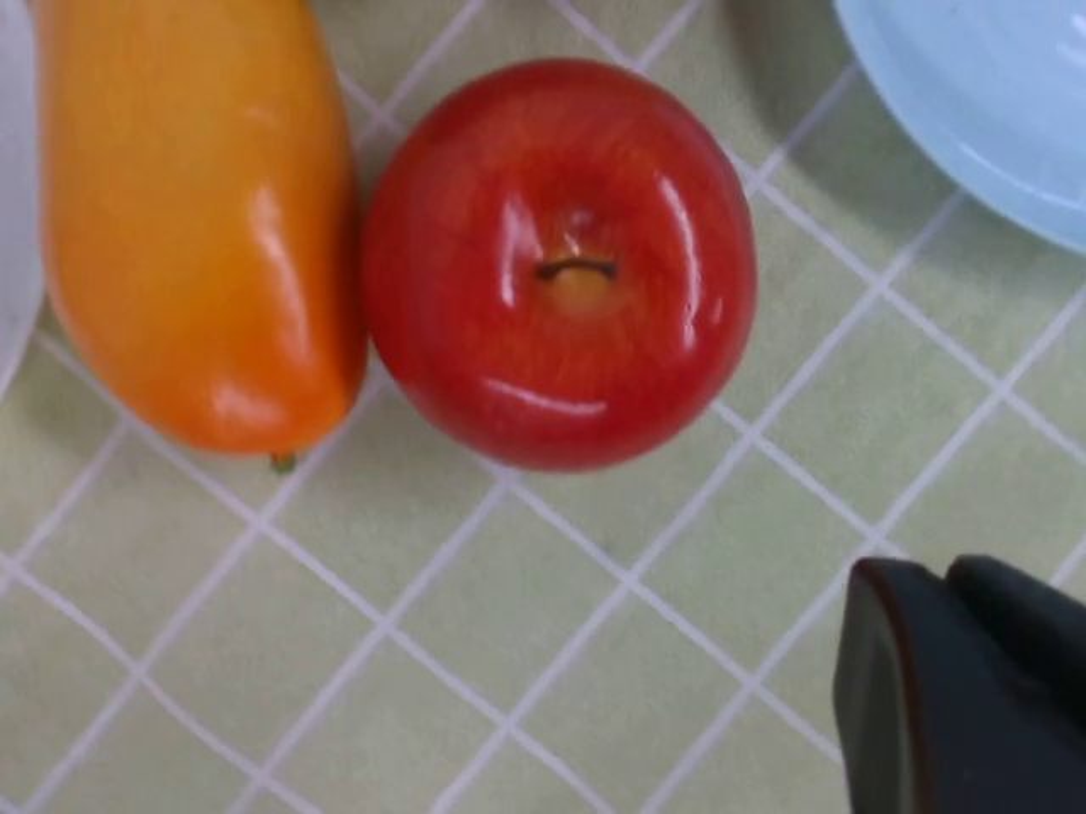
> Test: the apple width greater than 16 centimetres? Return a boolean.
false
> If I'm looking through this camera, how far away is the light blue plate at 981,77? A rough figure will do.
25 centimetres
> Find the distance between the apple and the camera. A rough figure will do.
18 centimetres
